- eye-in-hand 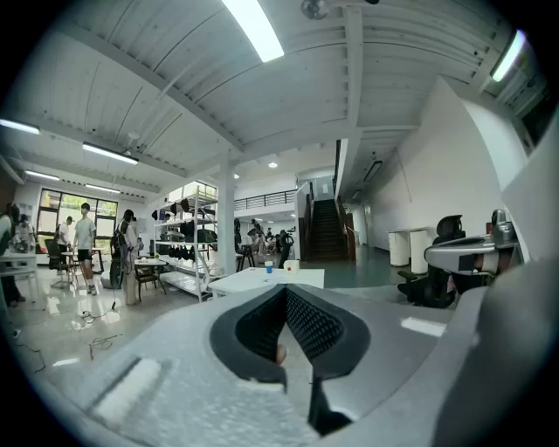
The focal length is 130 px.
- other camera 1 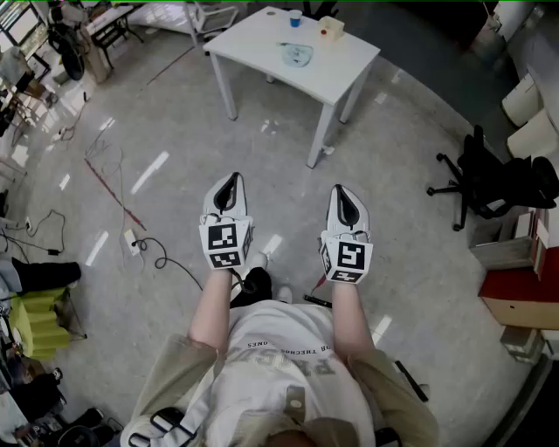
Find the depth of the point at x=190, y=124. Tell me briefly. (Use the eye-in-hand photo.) About 5.1 feet from the camera.
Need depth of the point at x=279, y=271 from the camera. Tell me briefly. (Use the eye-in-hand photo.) Somewhere near 3.9 feet.
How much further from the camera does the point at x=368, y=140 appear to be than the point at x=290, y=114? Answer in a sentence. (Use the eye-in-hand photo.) The gap is 1.5 feet.
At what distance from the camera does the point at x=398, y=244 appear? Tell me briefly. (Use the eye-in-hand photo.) Estimated at 6.9 feet.
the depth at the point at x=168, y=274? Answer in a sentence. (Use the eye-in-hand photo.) The camera is 8.6 feet from the point at x=168, y=274.
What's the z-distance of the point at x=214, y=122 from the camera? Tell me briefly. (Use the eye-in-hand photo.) Close to 5.2 feet.
